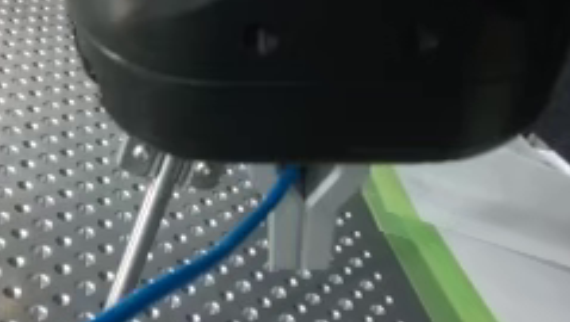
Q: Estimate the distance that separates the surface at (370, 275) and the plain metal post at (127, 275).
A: The actual distance between the surface at (370, 275) and the plain metal post at (127, 275) is close to 21.1 centimeters.
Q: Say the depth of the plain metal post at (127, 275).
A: The plain metal post at (127, 275) sits 23.6 centimeters from the camera.
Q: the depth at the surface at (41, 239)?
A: The surface at (41, 239) lies at roughly 33.0 centimeters from the camera.
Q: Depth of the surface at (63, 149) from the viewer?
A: The surface at (63, 149) lies at roughly 40.3 centimeters from the camera.
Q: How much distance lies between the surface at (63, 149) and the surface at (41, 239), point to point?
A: The surface at (63, 149) and the surface at (41, 239) are 8.6 centimeters apart.
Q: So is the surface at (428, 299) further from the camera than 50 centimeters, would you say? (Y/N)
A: N
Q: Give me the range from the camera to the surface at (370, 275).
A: Relative to the camera, the surface at (370, 275) sits at a depth of 41.9 centimeters.
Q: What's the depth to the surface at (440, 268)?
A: Along the camera's viewing axis, the surface at (440, 268) is 45.9 centimeters out.
